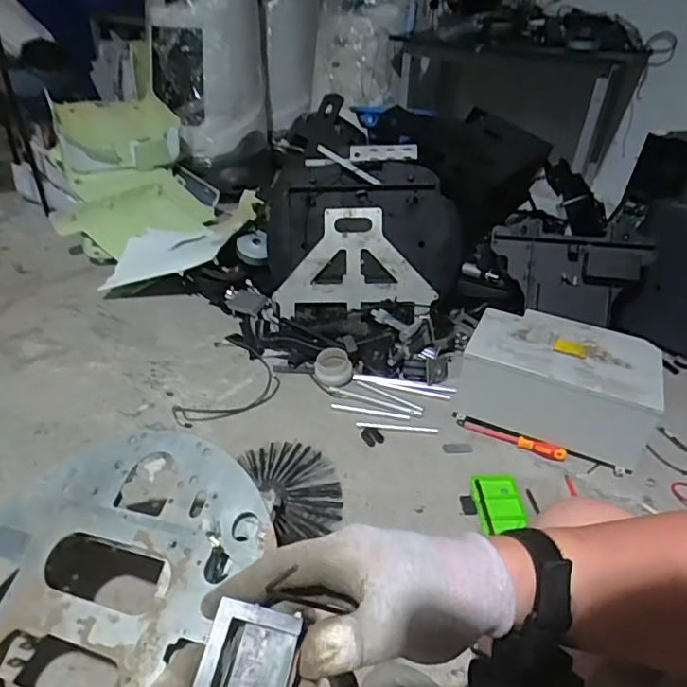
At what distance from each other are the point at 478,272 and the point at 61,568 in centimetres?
133.8

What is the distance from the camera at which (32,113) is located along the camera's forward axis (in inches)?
96.51

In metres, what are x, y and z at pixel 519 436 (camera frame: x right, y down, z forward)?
(0.432, 0.228, 1.347)

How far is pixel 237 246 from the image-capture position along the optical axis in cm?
172.0

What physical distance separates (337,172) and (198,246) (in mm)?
687

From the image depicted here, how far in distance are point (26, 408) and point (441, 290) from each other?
116.0 cm

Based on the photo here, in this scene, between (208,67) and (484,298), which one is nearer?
(484,298)

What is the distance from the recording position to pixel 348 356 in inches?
60.59

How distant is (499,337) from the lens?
1356 mm

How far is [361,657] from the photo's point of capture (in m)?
0.274

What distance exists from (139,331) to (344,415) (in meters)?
0.692

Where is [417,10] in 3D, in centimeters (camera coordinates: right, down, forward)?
(26.4, -118.2, 195.4)

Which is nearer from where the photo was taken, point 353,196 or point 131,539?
point 131,539

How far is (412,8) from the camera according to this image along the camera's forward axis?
193.7cm

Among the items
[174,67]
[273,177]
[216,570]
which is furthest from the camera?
[273,177]

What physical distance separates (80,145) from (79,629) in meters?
1.864

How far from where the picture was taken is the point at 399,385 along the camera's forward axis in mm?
1502

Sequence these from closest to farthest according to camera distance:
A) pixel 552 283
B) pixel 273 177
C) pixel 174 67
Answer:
pixel 552 283
pixel 174 67
pixel 273 177

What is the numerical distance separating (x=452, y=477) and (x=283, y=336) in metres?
0.622

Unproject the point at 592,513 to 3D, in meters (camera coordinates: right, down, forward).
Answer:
(0.210, 0.143, 0.463)

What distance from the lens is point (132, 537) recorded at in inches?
30.58

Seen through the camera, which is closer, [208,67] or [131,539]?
[131,539]

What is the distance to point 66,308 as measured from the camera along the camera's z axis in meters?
1.717
